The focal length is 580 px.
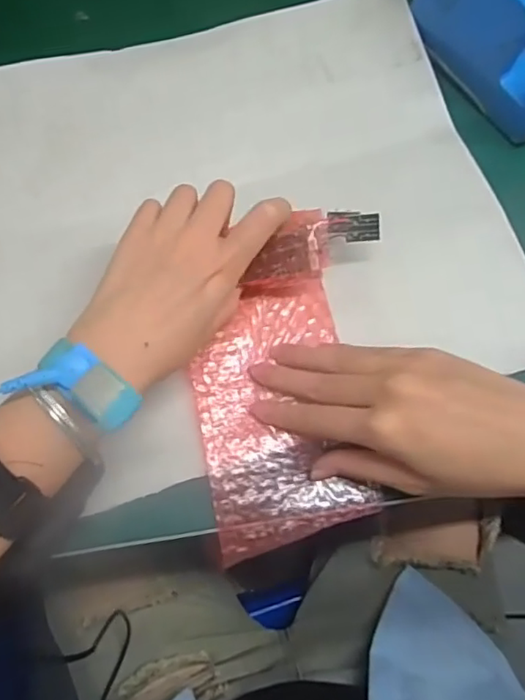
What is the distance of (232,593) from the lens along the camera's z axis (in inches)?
24.57

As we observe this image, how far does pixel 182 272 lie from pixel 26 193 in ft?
0.56

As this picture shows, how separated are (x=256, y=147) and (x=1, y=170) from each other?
7.17 inches

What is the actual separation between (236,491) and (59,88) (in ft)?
1.00

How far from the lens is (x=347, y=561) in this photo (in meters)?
0.59

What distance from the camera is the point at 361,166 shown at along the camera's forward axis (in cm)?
41.2

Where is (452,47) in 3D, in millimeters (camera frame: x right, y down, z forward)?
(130, -211, 416)

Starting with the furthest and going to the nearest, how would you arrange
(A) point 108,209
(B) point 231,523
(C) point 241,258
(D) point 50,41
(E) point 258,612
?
(E) point 258,612
(D) point 50,41
(A) point 108,209
(B) point 231,523
(C) point 241,258

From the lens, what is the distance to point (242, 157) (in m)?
0.41

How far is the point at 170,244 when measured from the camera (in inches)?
11.76

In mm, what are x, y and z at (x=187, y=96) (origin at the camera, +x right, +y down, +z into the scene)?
(-56, -186, 415)

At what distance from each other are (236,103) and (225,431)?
24.1cm

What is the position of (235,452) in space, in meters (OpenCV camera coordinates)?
(-0.017, 0.058, 0.340)

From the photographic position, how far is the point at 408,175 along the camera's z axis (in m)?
0.41

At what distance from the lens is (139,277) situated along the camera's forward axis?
288 mm

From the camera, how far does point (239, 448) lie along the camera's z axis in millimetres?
341

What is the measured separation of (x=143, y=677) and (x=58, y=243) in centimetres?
38.3

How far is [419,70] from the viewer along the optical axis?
0.43m

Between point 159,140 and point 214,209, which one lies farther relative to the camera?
point 159,140

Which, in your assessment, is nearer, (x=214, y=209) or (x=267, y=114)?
(x=214, y=209)

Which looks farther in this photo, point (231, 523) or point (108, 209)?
point (108, 209)

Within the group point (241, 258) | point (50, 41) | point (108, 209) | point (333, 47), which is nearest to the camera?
point (241, 258)

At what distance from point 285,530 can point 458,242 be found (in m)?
0.21
